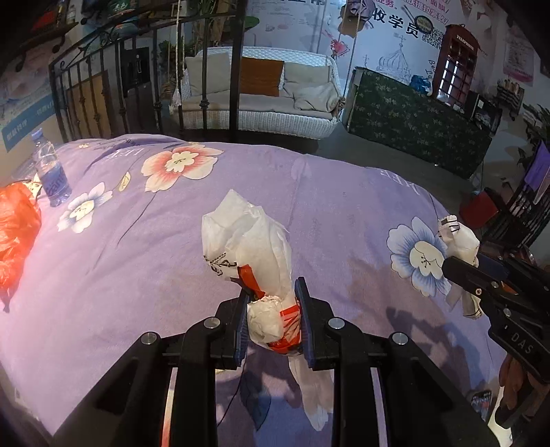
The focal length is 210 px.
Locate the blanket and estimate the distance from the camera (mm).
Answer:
(309,192), 317 mm

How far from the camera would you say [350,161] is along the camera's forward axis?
1508 mm

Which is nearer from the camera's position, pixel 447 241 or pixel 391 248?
pixel 447 241

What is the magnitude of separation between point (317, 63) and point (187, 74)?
980 mm

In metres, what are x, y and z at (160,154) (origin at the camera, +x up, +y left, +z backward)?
(0.154, 0.232, -0.359)

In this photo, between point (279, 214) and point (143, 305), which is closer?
point (143, 305)

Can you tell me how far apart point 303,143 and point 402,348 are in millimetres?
1650

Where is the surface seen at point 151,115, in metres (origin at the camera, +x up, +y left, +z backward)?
(0.836, 0.893, -1.161)

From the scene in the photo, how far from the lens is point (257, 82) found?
1.32m

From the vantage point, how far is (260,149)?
0.37m

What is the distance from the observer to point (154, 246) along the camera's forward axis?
0.770 feet

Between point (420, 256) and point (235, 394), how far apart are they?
0.30m

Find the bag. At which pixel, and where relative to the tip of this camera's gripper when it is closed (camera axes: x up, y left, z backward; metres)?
[256,248], offset (0.026, 0.009, 0.027)

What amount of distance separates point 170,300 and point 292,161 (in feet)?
0.95

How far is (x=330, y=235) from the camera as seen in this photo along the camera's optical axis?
275 millimetres

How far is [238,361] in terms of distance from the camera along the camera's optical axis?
6.0 centimetres

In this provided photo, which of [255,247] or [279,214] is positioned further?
[279,214]

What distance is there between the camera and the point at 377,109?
162.4 cm

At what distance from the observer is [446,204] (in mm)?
1355

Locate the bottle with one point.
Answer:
(51,169)
